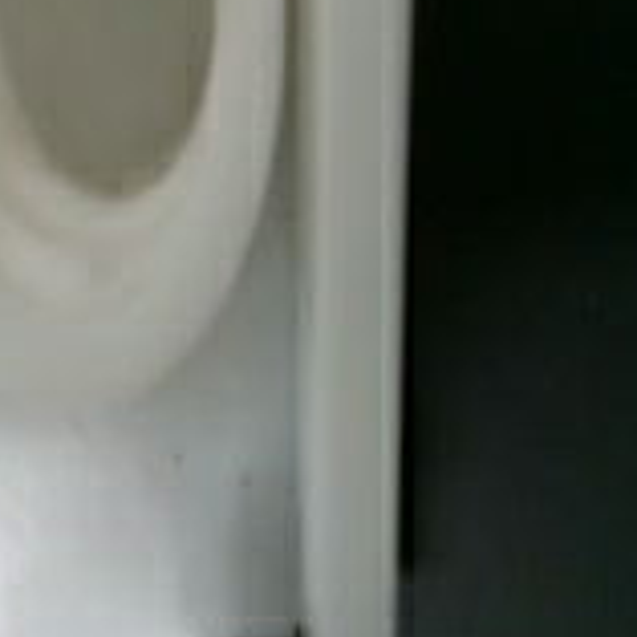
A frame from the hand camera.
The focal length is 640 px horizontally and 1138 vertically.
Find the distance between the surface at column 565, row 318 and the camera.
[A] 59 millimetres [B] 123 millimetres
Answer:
B
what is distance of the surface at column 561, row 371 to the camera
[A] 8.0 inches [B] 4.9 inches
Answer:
B
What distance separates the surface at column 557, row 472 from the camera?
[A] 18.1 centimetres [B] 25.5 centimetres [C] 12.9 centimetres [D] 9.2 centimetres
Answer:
C
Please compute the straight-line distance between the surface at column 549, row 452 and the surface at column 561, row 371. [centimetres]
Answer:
1.0 centimetres
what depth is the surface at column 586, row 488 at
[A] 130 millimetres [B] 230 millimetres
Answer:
A
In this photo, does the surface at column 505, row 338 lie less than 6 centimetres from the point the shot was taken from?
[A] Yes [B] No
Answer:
B
